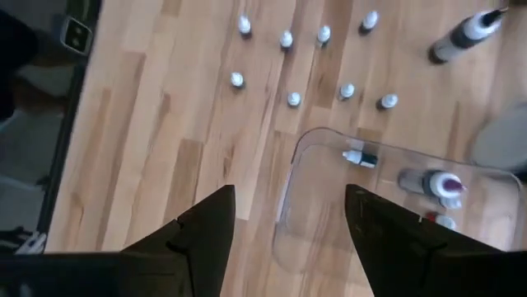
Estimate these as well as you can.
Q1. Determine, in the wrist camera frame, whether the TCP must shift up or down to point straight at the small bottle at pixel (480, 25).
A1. up

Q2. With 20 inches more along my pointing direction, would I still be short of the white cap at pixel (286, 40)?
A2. No.

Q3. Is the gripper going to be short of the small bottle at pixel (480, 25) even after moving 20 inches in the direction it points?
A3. No.

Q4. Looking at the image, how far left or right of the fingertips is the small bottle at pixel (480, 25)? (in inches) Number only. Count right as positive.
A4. 9.2

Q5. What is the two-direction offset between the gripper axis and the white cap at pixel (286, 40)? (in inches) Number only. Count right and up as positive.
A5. [0.5, 2.7]

